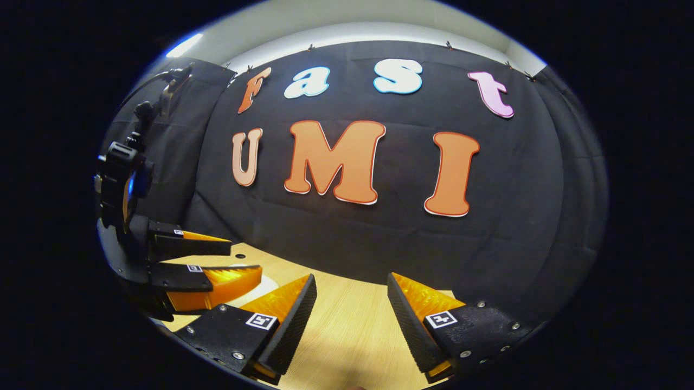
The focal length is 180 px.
1. how far away is the spot at pixel x=430, y=98 from the camera in this shot
Roughly 47 cm.
2. Would the spot at pixel x=440, y=313 be farther from the viewpoint than the spot at pixel x=333, y=160? (Y/N)
N
3. Say the depth of the spot at pixel x=315, y=324.
37 cm from the camera.
4. Could you figure out which of the spot at pixel x=451, y=227 and the spot at pixel x=307, y=154 is farther away?
Probably the spot at pixel x=307, y=154.
